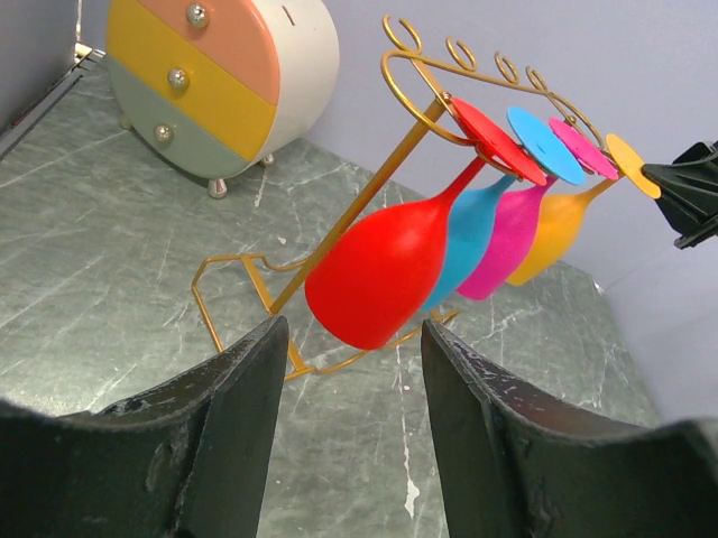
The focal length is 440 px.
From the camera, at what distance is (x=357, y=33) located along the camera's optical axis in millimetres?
670

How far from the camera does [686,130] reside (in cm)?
78.0

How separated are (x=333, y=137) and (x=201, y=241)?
0.37 m

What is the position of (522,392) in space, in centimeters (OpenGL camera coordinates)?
(3.3, -2.4, -8.8)

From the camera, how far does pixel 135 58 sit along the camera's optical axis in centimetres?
50.6

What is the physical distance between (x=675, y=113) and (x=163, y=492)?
0.96m

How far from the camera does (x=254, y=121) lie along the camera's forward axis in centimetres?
49.2

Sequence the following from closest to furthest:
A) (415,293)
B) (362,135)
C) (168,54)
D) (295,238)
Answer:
(415,293) → (168,54) → (295,238) → (362,135)

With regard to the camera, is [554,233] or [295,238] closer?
[554,233]

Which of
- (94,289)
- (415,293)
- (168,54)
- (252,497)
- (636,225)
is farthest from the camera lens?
(636,225)

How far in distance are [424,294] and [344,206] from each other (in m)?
0.45

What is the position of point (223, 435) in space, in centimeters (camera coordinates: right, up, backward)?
(-2.7, -3.3, -8.9)

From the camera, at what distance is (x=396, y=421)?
520 mm

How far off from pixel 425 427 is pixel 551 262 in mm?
245

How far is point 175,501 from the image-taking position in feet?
0.22

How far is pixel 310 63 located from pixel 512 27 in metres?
0.35

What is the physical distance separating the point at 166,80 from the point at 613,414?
2.793 ft

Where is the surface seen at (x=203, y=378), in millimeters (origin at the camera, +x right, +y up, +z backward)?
(-33, -22, -92)

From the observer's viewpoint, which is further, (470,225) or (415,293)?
(470,225)

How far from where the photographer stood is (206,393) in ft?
0.28

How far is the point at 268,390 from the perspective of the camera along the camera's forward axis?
12.8cm

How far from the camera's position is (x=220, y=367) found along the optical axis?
101mm
